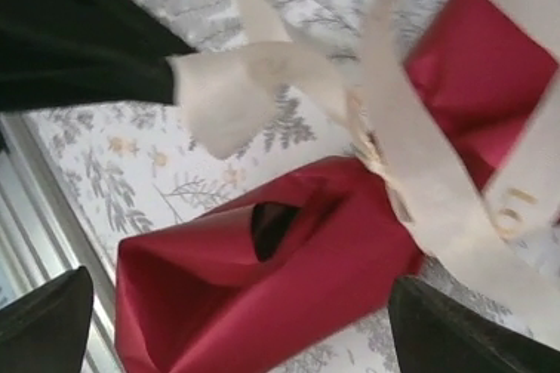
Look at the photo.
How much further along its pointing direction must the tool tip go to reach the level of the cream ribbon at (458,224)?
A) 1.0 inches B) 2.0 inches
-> B) 2.0 inches
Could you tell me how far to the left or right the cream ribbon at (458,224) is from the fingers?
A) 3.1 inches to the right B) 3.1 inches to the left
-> A) 3.1 inches to the right
